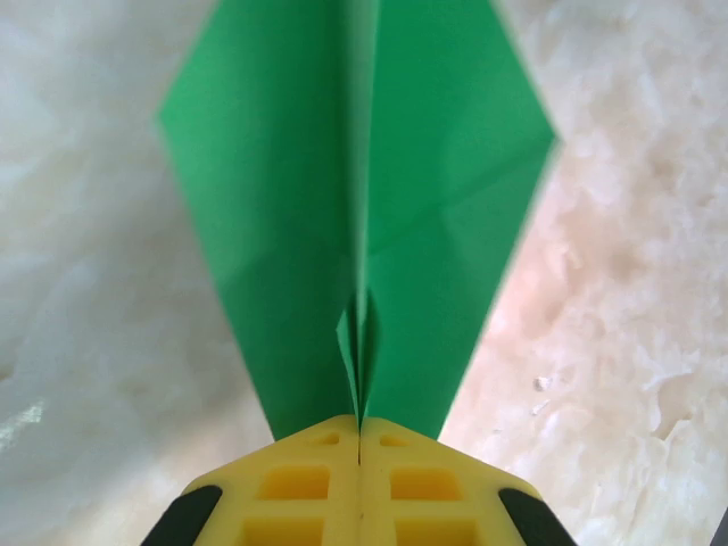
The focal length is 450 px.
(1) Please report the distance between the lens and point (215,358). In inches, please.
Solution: 5.3 in
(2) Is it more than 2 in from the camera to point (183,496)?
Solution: yes
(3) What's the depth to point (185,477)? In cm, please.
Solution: 12.7 cm
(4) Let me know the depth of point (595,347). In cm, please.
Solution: 21.1 cm
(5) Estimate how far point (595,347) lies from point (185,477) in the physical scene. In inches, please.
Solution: 7.2 in
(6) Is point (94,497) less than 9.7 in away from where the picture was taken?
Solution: yes
